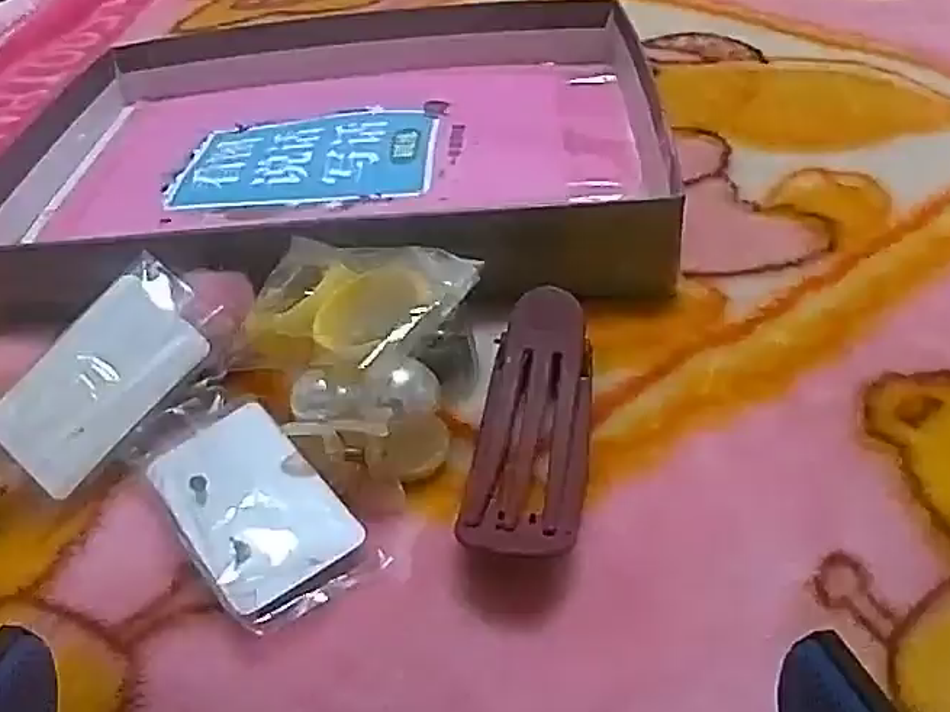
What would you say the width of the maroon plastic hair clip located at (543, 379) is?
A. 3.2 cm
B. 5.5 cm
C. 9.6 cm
A. 3.2 cm
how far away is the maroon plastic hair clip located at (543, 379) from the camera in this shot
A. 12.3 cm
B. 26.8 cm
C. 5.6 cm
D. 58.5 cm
B. 26.8 cm
